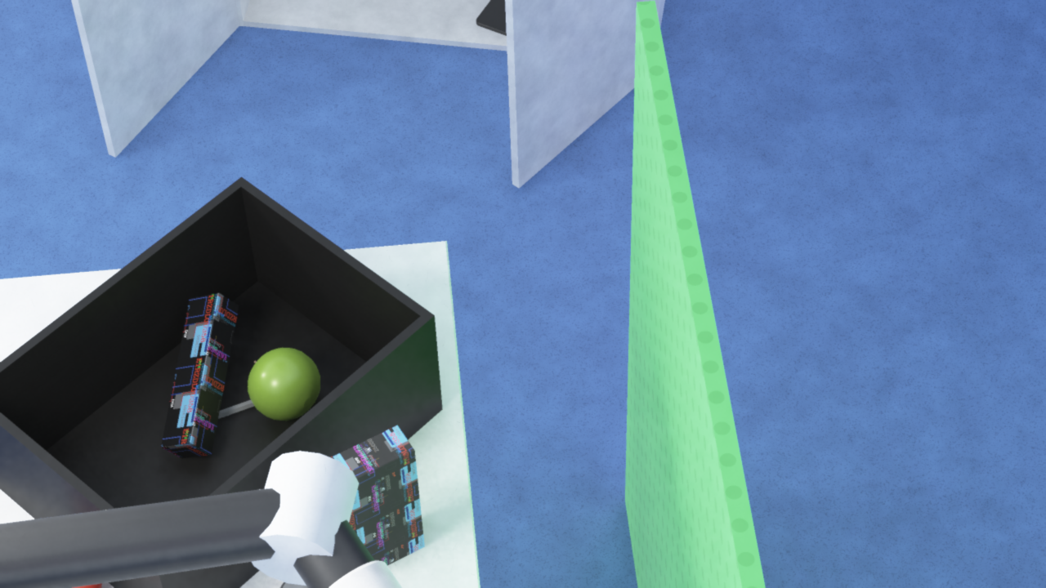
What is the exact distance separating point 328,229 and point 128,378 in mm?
980

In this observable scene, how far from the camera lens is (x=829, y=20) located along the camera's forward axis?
3.782 m

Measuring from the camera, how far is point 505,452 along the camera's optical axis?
3.246 m

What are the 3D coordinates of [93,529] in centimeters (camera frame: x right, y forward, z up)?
(-35.1, 185.9, -19.3)

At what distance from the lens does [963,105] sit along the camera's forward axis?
11.984ft

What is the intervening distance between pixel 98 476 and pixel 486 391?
0.919 metres

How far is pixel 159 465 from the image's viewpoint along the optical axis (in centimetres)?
250.4

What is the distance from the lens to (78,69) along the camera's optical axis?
12.296 feet

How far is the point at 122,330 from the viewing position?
98.82 inches

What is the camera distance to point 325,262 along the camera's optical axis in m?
2.501

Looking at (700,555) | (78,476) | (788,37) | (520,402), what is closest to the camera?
(700,555)

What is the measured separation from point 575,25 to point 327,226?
49.5 cm

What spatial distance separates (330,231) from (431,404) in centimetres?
103.7

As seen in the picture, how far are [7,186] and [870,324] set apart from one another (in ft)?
4.474

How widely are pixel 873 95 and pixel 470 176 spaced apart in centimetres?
66.9

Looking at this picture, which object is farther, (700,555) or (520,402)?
(520,402)

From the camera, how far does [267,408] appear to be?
2488 millimetres

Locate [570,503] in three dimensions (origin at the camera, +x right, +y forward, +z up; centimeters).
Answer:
(6.7, 318.9, -29.4)

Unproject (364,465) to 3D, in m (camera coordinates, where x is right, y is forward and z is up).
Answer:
(-0.160, 2.282, -0.172)

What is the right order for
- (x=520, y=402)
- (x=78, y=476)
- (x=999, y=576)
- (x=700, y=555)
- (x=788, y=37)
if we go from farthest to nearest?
(x=788, y=37), (x=520, y=402), (x=999, y=576), (x=78, y=476), (x=700, y=555)

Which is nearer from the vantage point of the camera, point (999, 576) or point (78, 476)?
point (78, 476)

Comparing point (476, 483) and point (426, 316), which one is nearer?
point (426, 316)

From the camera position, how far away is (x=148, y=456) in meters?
2.512
